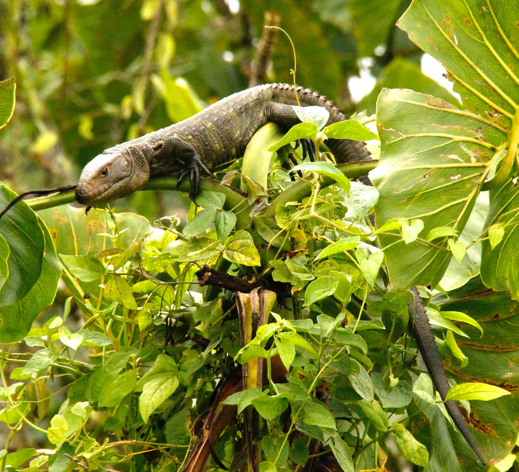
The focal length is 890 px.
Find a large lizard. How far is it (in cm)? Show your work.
Position in the image: (228, 146)
Opposite edges: (169, 127), (484, 460)
Size in the image = sqrt((484 - 169)**2 + (460 - 127)**2) = 458 px
Physical size ~ 71.3 cm
Distance = focal length * physical size / size in the image = 890 * 71.3 / 458 = 138.6 cm
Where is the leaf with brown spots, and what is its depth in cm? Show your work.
Position in the image: (91, 238)
Opposite edges: (55, 245), (149, 226)
Size in the image = sqrt((149 - 55)**2 + (245 - 226)**2) = 96 px
Physical size ~ 14.2 cm
Distance = focal length * physical size / size in the image = 890 * 14.2 / 96 = 131.6 cm
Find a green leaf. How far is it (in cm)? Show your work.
Position in the image: (426, 178)
Opposite edges: (416, 284), (447, 7)
Size in the image = sqrt((447 - 416)**2 + (284 - 7)**2) = 279 px
Physical size ~ 34.2 cm
Distance = focal length * physical size / size in the image = 890 * 34.2 / 279 = 109.1 cm
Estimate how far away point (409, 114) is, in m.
1.104
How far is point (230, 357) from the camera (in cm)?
106.0
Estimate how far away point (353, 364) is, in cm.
98.8
